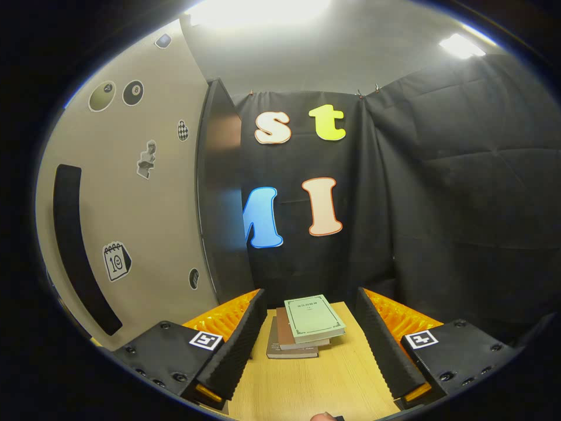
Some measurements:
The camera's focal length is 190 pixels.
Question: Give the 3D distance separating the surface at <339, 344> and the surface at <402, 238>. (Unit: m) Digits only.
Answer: 0.520

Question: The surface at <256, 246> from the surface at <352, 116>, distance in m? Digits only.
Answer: 0.855

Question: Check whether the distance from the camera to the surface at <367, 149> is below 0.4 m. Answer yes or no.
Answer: no

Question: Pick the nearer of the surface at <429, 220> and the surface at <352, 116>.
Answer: surface at <429, 220>

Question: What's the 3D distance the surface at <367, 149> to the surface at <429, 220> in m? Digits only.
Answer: 0.460

